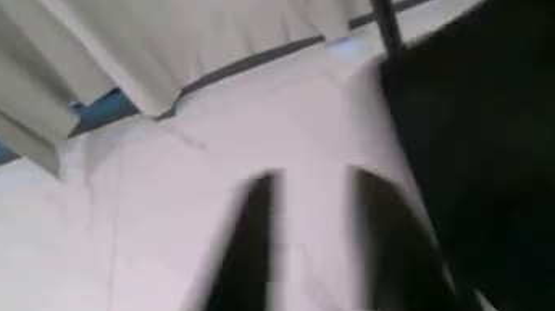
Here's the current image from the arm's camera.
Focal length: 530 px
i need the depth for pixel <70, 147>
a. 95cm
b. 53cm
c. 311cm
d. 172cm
d

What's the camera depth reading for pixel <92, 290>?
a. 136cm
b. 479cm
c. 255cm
a

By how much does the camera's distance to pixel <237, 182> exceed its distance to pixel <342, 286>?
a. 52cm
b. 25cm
b

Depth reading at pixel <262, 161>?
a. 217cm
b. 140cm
b

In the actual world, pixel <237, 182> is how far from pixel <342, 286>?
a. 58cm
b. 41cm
b

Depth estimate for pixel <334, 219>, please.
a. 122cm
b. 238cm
a

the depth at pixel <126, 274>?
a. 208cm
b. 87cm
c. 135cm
c

